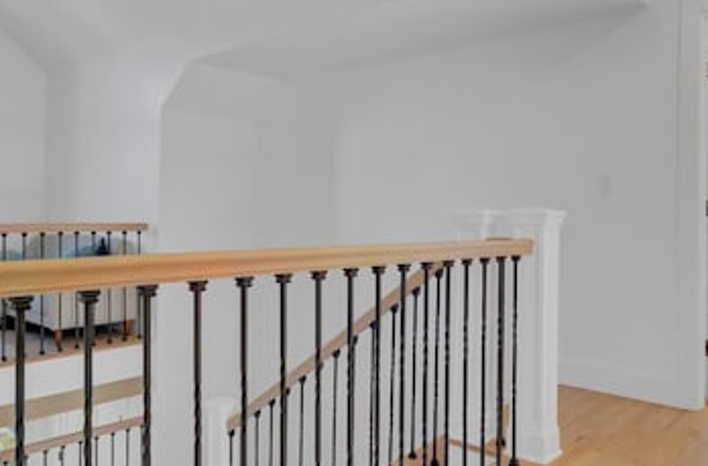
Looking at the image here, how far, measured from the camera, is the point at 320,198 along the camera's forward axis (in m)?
5.44

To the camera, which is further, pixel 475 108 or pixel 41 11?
pixel 41 11

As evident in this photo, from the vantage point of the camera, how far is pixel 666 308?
3.62m

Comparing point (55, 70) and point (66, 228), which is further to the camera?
point (55, 70)

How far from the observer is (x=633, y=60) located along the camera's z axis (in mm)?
3729

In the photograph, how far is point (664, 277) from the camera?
3.63 m

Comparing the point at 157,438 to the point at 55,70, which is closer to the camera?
the point at 157,438

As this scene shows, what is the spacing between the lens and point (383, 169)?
16.3 ft

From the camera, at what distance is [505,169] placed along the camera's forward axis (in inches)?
168

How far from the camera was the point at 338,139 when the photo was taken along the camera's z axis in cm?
527

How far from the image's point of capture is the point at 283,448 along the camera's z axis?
1.60 m

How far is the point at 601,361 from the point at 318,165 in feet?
8.83

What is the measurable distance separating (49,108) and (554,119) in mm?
5076

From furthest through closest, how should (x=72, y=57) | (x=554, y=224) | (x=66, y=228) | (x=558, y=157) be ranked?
1. (x=72, y=57)
2. (x=66, y=228)
3. (x=558, y=157)
4. (x=554, y=224)

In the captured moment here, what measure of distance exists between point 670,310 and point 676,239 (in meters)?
0.39

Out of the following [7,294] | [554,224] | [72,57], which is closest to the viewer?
[7,294]

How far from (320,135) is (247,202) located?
104 cm

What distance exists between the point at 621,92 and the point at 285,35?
2097 millimetres

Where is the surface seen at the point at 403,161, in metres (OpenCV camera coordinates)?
(0.36, -0.54, 4.83)

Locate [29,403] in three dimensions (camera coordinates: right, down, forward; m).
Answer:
(-2.27, 1.19, 4.39)

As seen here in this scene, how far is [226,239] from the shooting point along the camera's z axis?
5782 mm

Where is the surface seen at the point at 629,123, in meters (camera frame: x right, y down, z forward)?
(1.55, -0.63, 3.75)

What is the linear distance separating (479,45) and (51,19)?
3.83 m
